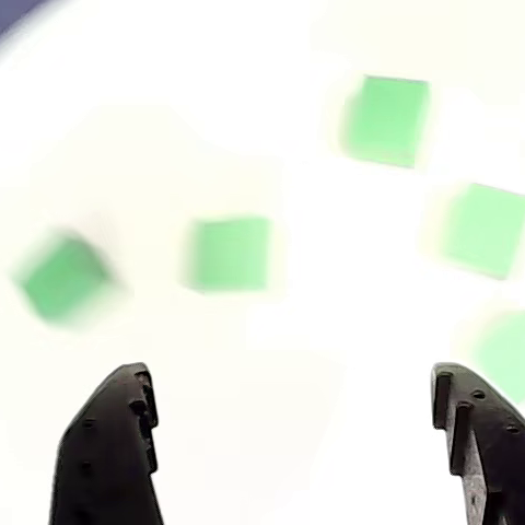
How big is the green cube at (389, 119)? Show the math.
Real span ≈ 2.4 cm
Opposite edges: (348, 113), (421, 125)
Span in pixels = √((421 − 348)² + (125 − 113)²) = 74 px
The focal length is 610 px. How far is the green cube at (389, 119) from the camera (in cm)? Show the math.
Distance from the camera = focal length × real span / span in pixels = 610 × 2.4 / 74 = 19.8 cm
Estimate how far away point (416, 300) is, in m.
0.180
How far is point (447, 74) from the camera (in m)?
0.187
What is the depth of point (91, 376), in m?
0.180
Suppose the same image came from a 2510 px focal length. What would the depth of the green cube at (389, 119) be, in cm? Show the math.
Distance from the camera = focal length × real span / span in pixels = 2510 × 2.4 / 74 = 81.4 cm
